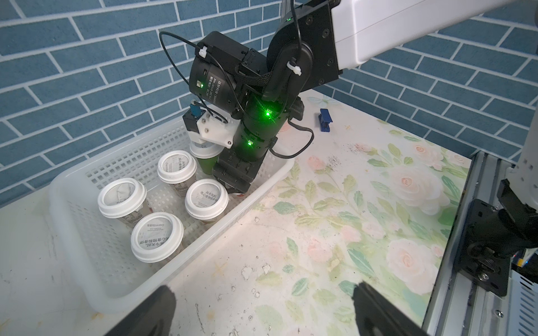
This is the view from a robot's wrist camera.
1. To center the gripper on the white basket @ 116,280, go left or right?
The lateral correction needed for the white basket is to the left.
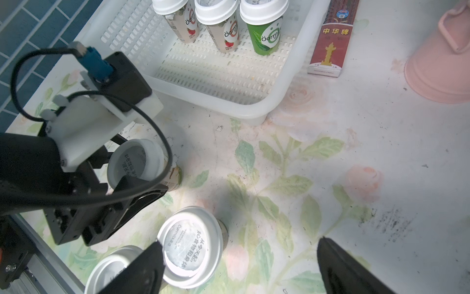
2. To center the gripper on the yogurt cup @ 262,13, go left or right?
The lateral correction needed for the yogurt cup @ 262,13 is to the right.
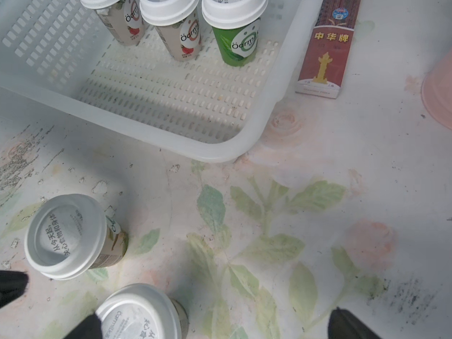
3. To center the gripper on the basket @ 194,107, go left or right?
The lateral correction needed for the basket is to the left.
